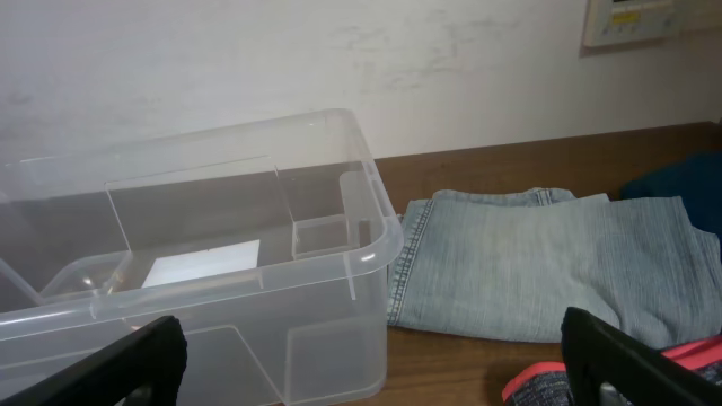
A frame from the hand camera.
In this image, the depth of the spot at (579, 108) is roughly 0.60 m.
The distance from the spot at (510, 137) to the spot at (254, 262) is 0.47 m.
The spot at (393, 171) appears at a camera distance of 0.59 m.
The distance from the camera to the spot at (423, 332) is 0.31 m.
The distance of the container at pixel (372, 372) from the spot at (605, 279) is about 0.20 m.
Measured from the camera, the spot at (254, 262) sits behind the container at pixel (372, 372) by 0.15 m.
